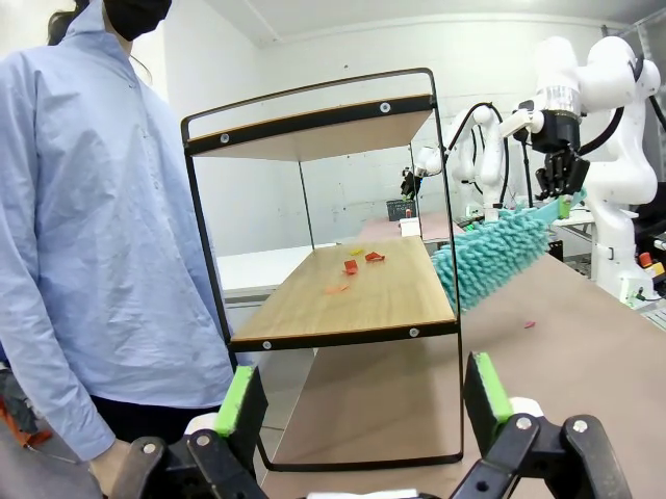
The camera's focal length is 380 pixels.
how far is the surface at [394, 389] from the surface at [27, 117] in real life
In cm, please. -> 57.9 cm
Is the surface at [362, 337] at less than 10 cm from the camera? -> No
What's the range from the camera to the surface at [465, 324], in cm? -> 63.9 cm
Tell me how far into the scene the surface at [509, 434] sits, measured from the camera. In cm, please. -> 8.2 cm
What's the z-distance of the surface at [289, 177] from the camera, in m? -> 3.510 m
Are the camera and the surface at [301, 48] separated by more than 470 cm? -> No
